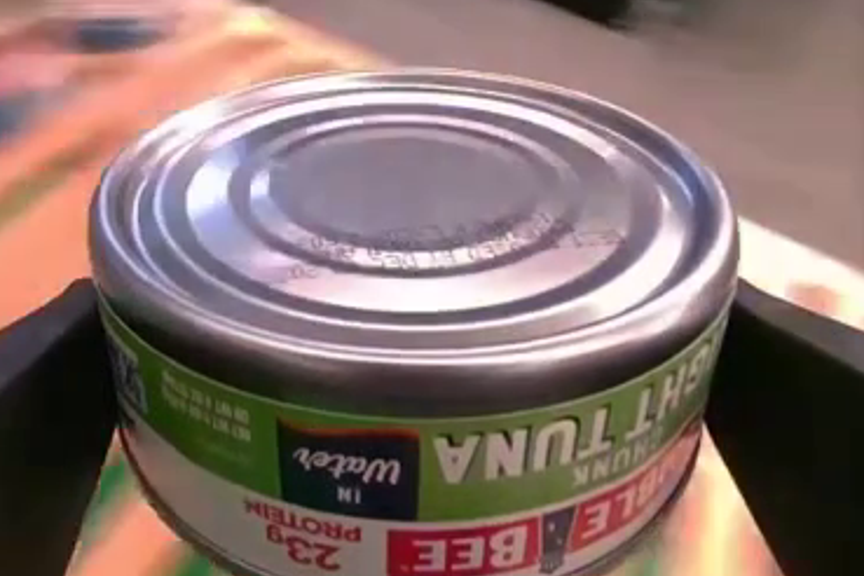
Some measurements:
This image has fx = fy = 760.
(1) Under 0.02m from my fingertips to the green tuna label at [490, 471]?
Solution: No
